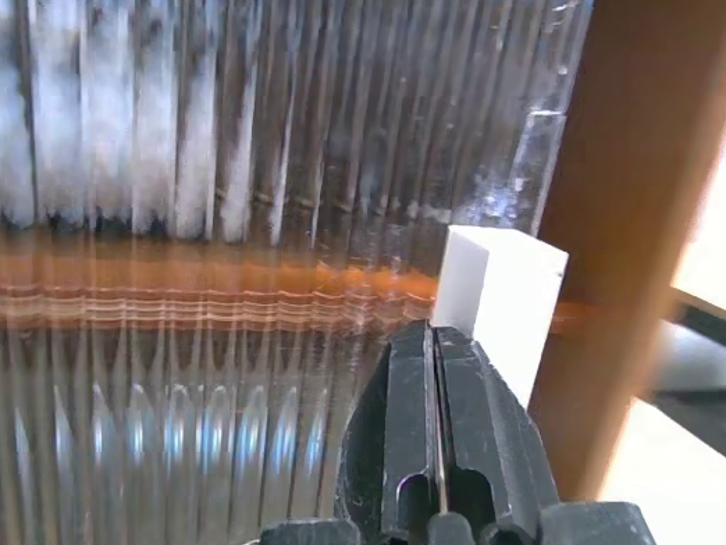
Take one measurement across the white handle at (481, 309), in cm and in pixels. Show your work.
Real size ≈ 2.5 cm
Edge pixels: (437, 298), (549, 326)
Apparent size = sqrt((549 - 437)^2 + (326 - 298)^2) = 115 px
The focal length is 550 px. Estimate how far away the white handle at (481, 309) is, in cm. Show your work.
Depth = focal length * real size / apparent size = 550 * 2.5 / 115 = 12.0 cm
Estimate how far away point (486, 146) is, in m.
0.16
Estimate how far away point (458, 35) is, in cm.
15.0
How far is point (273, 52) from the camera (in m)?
0.14
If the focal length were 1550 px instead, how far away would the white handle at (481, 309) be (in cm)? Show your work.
Depth = focal length * real size / apparent size = 1550 * 2.5 / 115 = 33.7 cm
